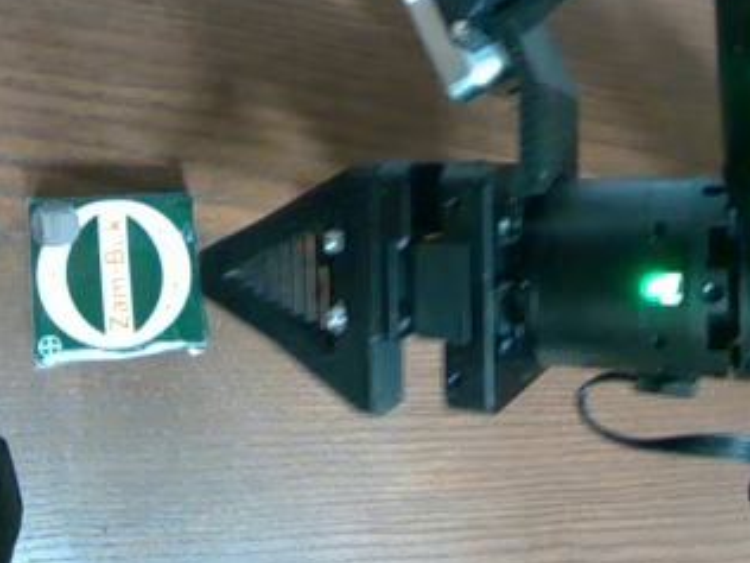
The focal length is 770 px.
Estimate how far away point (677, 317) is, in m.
0.195
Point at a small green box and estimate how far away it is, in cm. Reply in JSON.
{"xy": [117, 291], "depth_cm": 29.3}
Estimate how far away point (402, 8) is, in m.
0.383
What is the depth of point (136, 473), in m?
0.308
